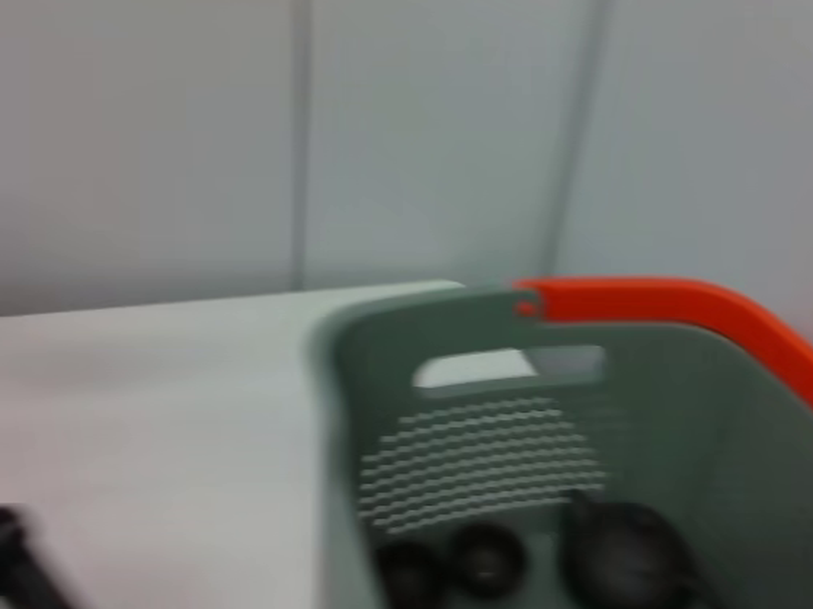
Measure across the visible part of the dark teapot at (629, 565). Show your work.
Physical span ≈ 7.7 cm
Edges: (562, 551), (694, 579)
Apparent span = √((694 - 562)² + (579 - 551)²) = 135 px
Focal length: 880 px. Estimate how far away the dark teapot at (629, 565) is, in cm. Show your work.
Depth = focal length × physical span / apparent span = 880 × 7.7 / 135 = 50.2 cm
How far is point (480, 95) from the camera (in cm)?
69.8
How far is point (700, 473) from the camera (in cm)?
51.1
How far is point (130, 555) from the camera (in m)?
0.50
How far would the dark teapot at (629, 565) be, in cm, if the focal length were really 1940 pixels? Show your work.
Depth = focal length × physical span / apparent span = 1940 × 7.7 / 135 = 110.7 cm
